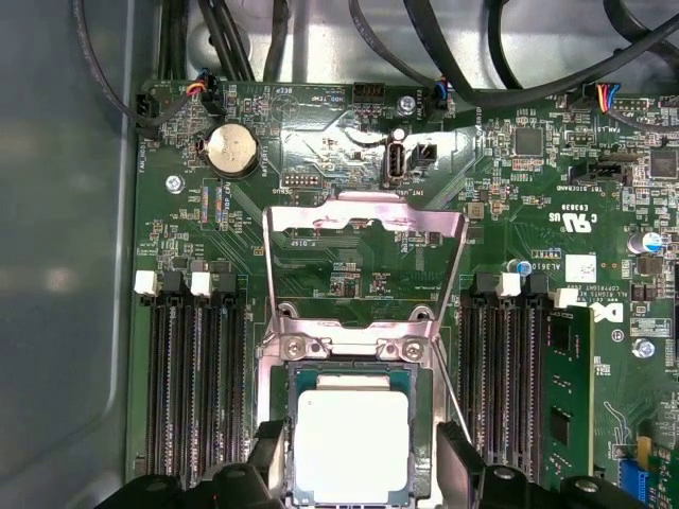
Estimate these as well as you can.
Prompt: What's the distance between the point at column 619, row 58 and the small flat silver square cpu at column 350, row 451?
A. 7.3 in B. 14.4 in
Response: A.

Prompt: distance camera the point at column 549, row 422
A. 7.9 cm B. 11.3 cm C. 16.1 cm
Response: C.

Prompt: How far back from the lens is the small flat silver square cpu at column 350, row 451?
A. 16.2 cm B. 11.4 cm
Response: A.

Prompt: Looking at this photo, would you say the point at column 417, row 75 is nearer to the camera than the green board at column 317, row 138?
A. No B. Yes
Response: B.

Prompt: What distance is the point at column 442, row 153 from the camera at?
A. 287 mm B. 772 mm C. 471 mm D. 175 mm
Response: D.

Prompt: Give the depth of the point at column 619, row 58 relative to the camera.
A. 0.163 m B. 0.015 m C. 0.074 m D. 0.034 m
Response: A.

